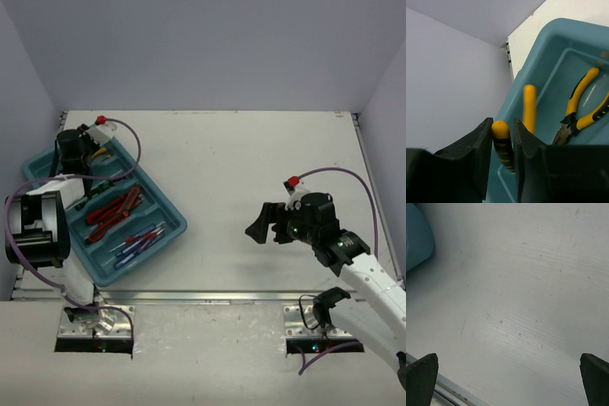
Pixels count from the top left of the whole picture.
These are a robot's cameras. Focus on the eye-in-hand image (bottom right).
Which direction, left or right, aligns the end effector with the rail at <470, 401>? left
Determine if the end effector, advanced 9 centimetres along its pointing direction, would still be short of the rail at <470, 401>. no
